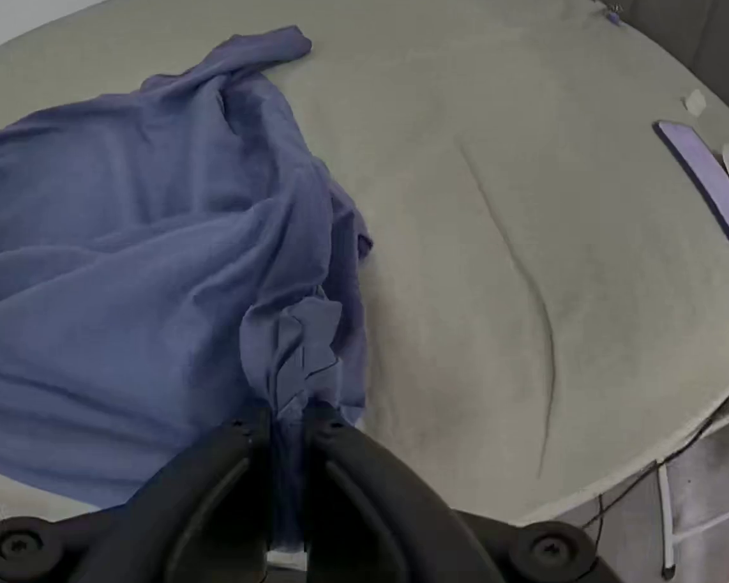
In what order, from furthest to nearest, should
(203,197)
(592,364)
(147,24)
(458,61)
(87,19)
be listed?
(87,19) > (147,24) > (458,61) > (203,197) > (592,364)

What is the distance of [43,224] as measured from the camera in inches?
7.37

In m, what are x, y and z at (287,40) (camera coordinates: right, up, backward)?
(-0.068, 0.248, -0.295)

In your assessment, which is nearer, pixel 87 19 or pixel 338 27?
pixel 338 27

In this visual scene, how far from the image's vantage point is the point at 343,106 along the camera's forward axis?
263 mm

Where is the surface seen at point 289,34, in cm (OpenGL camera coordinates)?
(-6.6, 25.9, -29.8)

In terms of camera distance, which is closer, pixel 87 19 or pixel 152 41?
pixel 152 41

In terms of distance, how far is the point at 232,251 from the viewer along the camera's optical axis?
0.533ft

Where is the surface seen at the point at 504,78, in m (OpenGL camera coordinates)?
(0.148, 0.200, -0.303)

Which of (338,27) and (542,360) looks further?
(338,27)

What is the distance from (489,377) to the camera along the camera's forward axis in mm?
171

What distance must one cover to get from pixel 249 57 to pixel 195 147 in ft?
0.432

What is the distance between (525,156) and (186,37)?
0.427m

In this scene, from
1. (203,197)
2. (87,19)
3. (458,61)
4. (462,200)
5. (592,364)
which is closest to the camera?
(592,364)

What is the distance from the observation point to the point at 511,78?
0.305 m

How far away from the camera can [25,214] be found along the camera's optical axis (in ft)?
0.611

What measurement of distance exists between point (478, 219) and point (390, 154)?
0.075 metres

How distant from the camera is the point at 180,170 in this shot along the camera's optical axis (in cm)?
20.9

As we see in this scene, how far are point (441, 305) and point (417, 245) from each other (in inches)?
1.50

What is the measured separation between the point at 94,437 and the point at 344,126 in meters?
0.256

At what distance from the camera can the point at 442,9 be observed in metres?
0.402

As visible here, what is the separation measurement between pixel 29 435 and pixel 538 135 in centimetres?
40.2

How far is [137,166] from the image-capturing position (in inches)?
8.34
